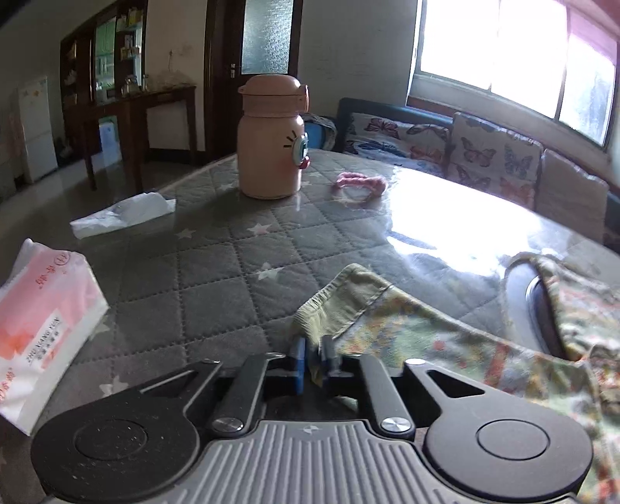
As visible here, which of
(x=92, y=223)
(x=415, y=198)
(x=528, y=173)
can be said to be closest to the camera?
(x=92, y=223)

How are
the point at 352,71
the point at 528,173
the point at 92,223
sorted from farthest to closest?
the point at 352,71, the point at 528,173, the point at 92,223

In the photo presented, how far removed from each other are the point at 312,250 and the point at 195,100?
252.1 centimetres

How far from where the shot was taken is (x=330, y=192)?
38.0 cm

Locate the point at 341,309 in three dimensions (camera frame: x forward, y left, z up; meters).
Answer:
(0.202, -0.021, -0.026)

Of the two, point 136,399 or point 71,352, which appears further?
point 71,352

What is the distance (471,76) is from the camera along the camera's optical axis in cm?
179.1

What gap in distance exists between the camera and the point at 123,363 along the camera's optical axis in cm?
15.3

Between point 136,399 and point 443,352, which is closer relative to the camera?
point 136,399

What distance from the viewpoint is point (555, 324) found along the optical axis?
8.32 inches

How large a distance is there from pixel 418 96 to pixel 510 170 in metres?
1.117

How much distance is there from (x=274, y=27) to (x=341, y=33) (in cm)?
79.7

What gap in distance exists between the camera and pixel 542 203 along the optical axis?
4.312 feet

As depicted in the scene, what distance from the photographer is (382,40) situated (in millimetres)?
1375

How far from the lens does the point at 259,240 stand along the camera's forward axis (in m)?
0.274

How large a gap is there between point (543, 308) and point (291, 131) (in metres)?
0.340

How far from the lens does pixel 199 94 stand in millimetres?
1991

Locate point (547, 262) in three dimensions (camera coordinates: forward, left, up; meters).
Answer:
(0.286, -0.309, 0.014)

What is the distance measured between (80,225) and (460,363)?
0.399 metres

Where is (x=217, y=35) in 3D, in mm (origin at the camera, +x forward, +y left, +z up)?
(1721, 797, 2005)

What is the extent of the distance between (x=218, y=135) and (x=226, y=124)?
136 mm

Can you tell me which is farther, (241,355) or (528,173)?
(528,173)

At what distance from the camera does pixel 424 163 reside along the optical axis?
144.4 cm
